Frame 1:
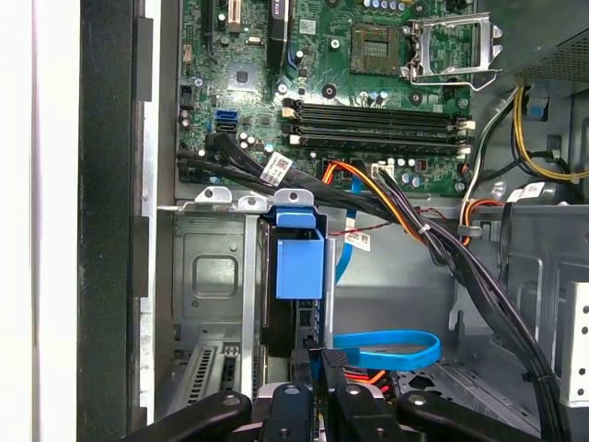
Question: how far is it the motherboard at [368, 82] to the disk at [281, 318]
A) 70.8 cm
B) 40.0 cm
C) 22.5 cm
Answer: C) 22.5 cm

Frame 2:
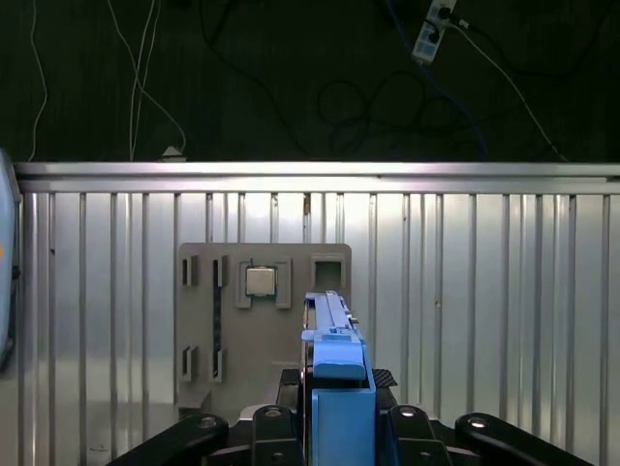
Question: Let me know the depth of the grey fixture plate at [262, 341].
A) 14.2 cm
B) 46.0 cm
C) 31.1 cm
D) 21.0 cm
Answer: B) 46.0 cm

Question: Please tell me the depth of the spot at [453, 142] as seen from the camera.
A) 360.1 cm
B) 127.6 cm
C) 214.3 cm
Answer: B) 127.6 cm

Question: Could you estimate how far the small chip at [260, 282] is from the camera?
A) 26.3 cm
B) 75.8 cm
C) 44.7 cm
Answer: C) 44.7 cm

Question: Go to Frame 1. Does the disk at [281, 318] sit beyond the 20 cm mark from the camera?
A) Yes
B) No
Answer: B) No

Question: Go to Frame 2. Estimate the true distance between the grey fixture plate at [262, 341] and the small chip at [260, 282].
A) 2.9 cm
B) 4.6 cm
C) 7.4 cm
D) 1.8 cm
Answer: C) 7.4 cm

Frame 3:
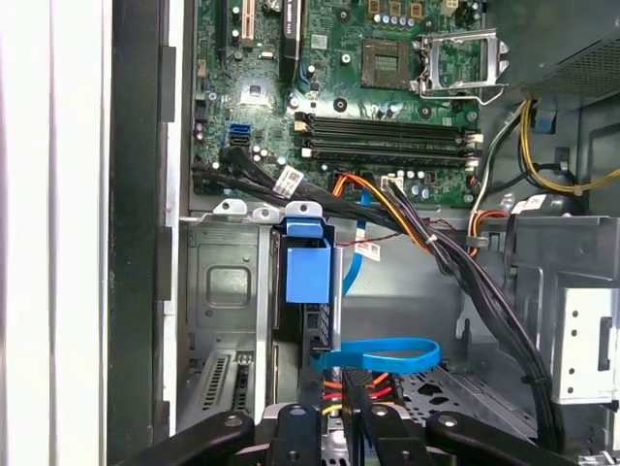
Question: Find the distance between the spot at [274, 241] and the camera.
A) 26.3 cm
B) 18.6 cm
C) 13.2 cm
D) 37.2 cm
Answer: B) 18.6 cm

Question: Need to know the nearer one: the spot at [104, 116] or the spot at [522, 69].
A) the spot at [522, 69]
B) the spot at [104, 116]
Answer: B) the spot at [104, 116]

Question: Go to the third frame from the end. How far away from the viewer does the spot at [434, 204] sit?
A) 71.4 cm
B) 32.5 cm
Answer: B) 32.5 cm

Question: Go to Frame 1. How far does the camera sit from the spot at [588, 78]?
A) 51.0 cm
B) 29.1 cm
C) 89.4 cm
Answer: B) 29.1 cm

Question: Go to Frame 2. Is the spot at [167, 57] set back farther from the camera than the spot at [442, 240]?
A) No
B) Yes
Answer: B) Yes

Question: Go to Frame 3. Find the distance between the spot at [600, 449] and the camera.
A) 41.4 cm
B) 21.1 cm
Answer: B) 21.1 cm

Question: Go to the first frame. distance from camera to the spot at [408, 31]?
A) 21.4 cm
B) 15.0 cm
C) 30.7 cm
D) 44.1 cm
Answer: C) 30.7 cm

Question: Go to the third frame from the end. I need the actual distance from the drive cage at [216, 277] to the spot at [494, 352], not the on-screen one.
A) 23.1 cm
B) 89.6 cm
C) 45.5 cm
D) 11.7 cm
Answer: A) 23.1 cm

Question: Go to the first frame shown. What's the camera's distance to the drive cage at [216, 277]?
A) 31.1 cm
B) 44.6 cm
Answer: A) 31.1 cm

